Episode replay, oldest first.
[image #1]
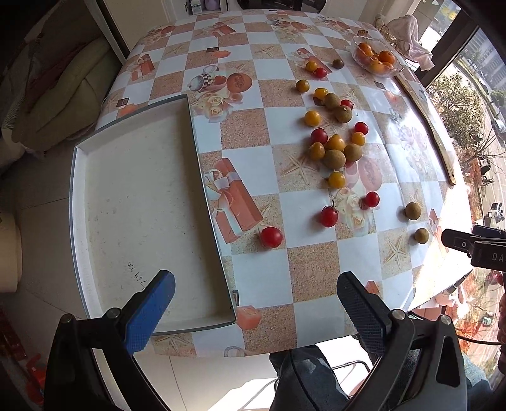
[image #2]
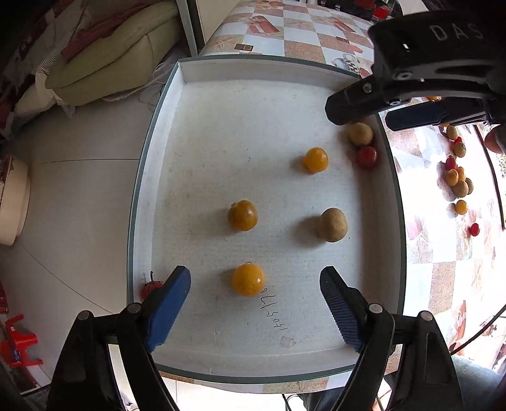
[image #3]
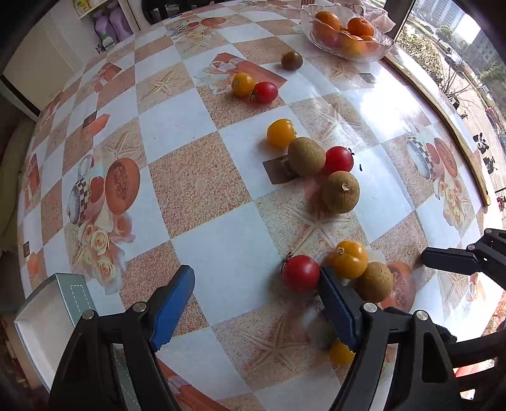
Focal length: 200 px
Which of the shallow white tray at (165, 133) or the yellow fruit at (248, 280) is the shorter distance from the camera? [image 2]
The yellow fruit
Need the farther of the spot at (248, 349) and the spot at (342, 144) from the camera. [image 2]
The spot at (342, 144)
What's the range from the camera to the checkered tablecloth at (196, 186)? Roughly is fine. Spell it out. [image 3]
One hundred thirty-five millimetres
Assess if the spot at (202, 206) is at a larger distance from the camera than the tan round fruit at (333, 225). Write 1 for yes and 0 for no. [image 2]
1
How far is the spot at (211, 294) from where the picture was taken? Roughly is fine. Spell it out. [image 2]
One hundred forty-one millimetres
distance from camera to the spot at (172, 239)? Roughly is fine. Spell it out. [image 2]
One hundred forty-nine millimetres
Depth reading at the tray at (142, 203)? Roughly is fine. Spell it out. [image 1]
Two hundred twenty-two millimetres
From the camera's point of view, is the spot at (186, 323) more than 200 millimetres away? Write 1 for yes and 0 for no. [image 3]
0
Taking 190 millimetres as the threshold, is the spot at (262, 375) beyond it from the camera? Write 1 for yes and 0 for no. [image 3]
0
